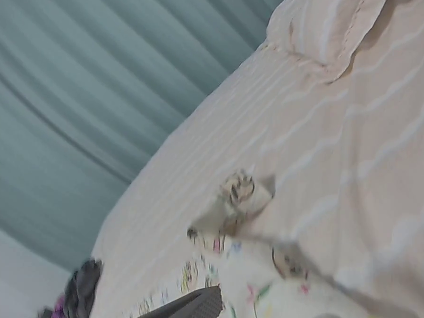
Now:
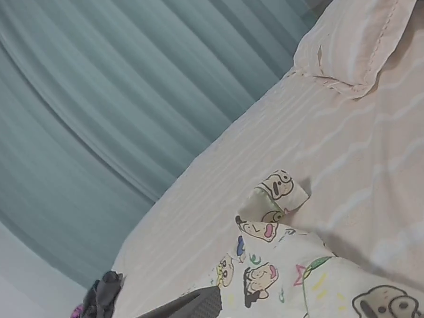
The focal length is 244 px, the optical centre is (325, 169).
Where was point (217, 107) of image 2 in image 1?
[191, 82]
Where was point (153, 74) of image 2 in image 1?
[122, 51]
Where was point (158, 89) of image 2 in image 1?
[128, 66]
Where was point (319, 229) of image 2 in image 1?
[281, 238]
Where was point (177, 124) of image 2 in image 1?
[149, 101]
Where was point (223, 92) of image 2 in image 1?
[195, 66]
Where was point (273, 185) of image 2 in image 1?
[231, 188]
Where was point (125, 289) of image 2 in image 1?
[103, 278]
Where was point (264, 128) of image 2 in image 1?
[234, 108]
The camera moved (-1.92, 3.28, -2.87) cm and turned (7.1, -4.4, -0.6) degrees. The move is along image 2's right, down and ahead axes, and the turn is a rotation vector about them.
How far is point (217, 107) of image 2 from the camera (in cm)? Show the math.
Same point in image 1: (191, 82)
Lens distortion: too large to triangulate
Depth ~ 146.4 cm
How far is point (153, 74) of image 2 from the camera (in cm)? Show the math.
Same point in image 1: (122, 51)
Lens distortion: too large to triangulate
Depth ~ 125.6 cm
